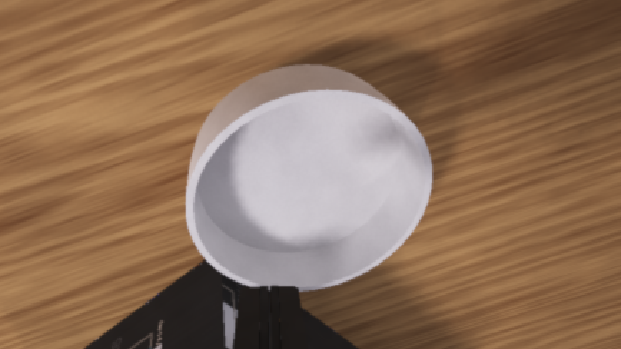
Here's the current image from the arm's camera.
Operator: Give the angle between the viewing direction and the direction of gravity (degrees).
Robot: 36
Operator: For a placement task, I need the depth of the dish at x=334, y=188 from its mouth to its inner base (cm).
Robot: 2
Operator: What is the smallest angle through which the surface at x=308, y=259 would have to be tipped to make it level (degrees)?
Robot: 86
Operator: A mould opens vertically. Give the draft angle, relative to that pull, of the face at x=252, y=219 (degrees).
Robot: 90
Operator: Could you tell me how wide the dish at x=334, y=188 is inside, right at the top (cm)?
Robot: 9
